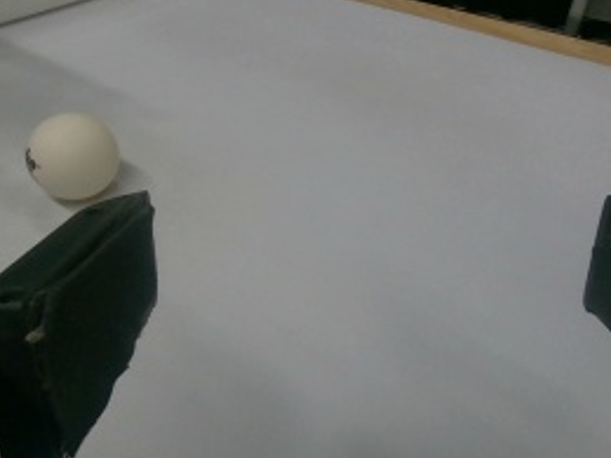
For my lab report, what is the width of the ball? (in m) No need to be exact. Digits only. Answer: 0.04
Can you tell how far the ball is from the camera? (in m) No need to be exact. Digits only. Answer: 0.22
